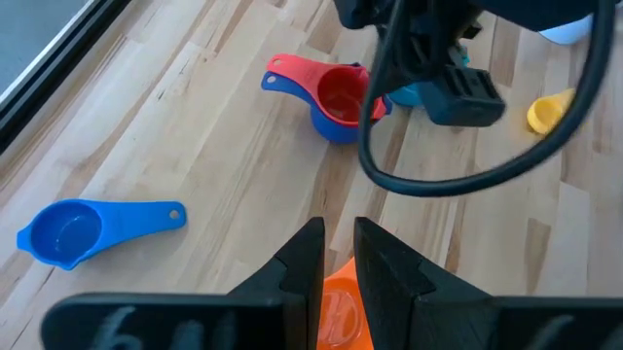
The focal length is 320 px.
- Up-down offset from the TCP line to the orange measuring cup located at (x=343, y=331), per the wrist camera (millimetres)?
- 201 millimeters down.
- Lateral offset direction of the orange measuring cup located at (x=343, y=331) relative to the TCP: left or right?
- Right.
- Along the direction of approach, how far does the orange measuring cup located at (x=343, y=331) lie ahead of the tips (millimetres)?
- 151 millimeters.
